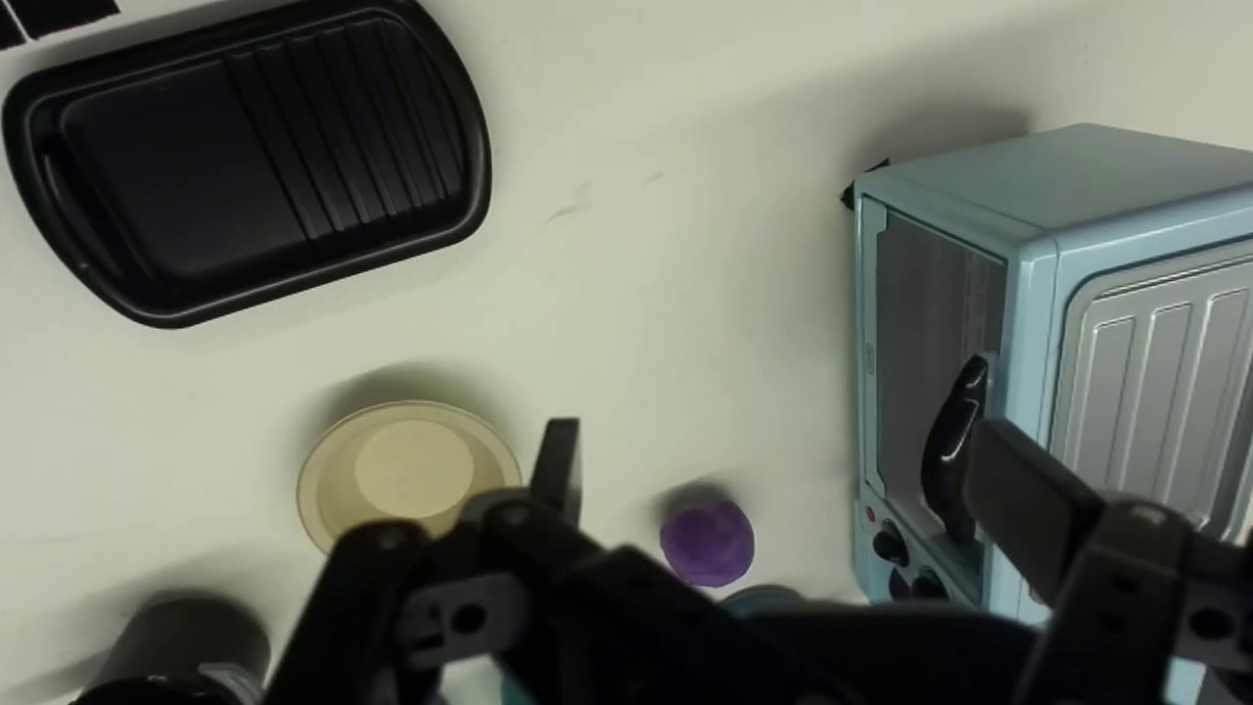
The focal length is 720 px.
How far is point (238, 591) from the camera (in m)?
0.568
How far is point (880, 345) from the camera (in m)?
0.530
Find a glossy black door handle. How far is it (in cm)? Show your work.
Position in the image: (946, 459)
Opposite edges: (944, 529), (959, 374)
Span in the image = sqrt((959 - 944)^2 + (529 - 374)^2) = 156 px
True span ≈ 10.1 cm
Depth = focal length * true span / span in the image = 720 * 10.1 / 156 = 46.6 cm
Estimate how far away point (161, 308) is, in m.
0.451
